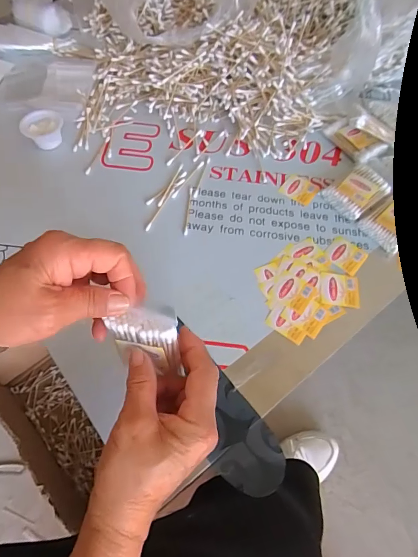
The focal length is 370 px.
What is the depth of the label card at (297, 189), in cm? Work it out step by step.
Edges: (285, 180), (314, 198)
True size ~ 4.4 cm
Size in pixels = sqrt((314 - 285)**2 + (198 - 180)**2) = 34 px
Depth = focal length * true size / size in pixels = 370 * 4.4 / 34 = 47.9 cm
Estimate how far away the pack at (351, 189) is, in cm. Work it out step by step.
Edges: (334, 209), (379, 174)
True size ~ 7.3 cm
Size in pixels = sqrt((379 - 334)**2 + (209 - 174)**2) = 57 px
Depth = focal length * true size / size in pixels = 370 * 7.3 / 57 = 47.4 cm
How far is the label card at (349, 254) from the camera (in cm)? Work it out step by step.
Edges: (329, 245), (361, 266)
True size ~ 4.6 cm
Size in pixels = sqrt((361 - 329)**2 + (266 - 245)**2) = 38 px
Depth = focal length * true size / size in pixels = 370 * 4.6 / 38 = 44.8 cm
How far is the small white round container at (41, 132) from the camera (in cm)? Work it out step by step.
Edges: (18, 126), (62, 126)
True size ~ 5.9 cm
Size in pixels = 62 - 18 = 44 px
Depth = focal length * true size / size in pixels = 370 * 5.9 / 44 = 49.6 cm
